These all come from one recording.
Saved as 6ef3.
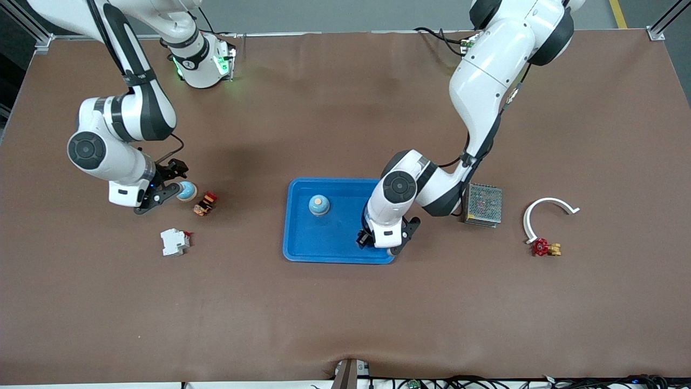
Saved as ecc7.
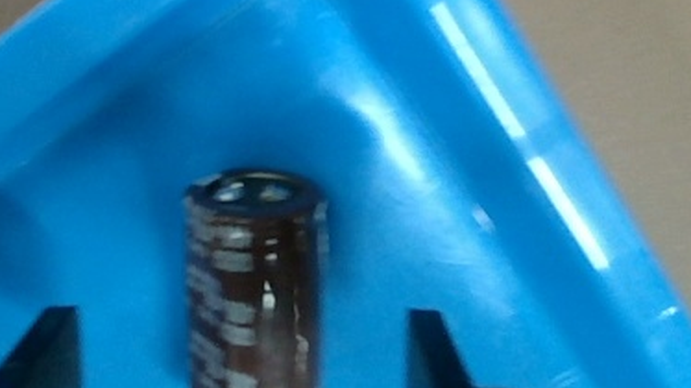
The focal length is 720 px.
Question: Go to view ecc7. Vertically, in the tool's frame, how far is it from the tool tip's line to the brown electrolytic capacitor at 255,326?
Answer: Move 1.6cm up.

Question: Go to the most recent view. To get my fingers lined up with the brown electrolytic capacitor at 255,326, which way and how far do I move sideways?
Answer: 0.4cm right, approximately.

